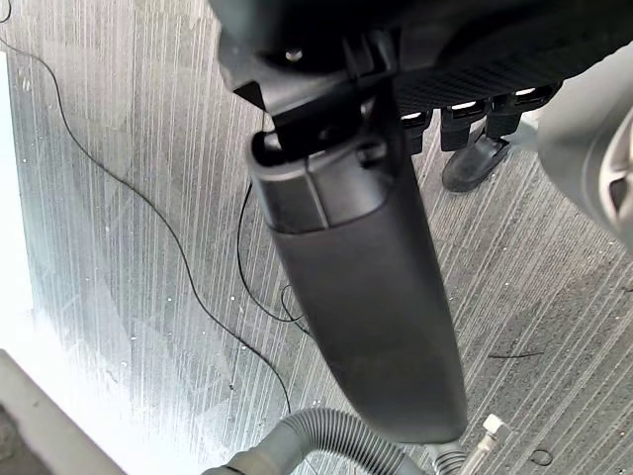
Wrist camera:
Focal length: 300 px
**Question:** Could you check if point <176, 73> is closer to the camera than 100cm?
**Answer:** Yes

**Question:** the depth at point <145, 178>?
**Answer:** 82.8cm

**Question:** Need the closer of point <429, 218> and point <248, 54> to the camera.
**Answer:** Point <248, 54>

**Question:** Tell me the distance from the viewpoint to point <534, 246>.
**Answer:** 58.7cm

**Question:** What's the distance to point <94, 235> from the camera position?
**Answer:** 96.1cm

**Question:** does point <476, 82> exceed 5cm in distance from the camera
**Answer:** Yes

**Question:** I'm wondering how far point <145, 178> is from point <94, 235>.
**Answer:** 31.8cm

